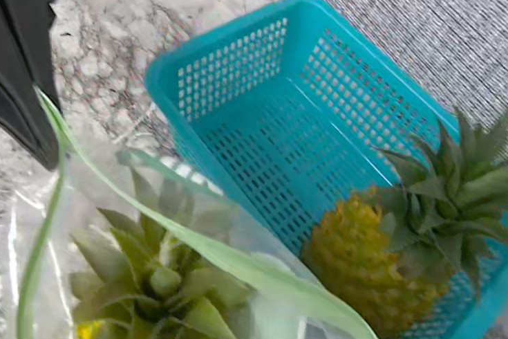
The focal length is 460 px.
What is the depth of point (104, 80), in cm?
59.1
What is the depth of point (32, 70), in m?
0.211
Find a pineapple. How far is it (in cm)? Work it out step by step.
Position in the image: (157, 310)
Edges: (72, 313), (237, 337)
Size in the image = √((237 - 72)² + (337 - 313)²) = 167 px
Actual size ≈ 8.0 cm
Depth = focal length × actual size / size in the image = 460 × 8.0 / 167 = 22.0 cm
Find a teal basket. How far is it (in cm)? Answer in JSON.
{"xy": [281, 97], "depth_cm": 61.9}
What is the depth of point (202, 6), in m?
0.711
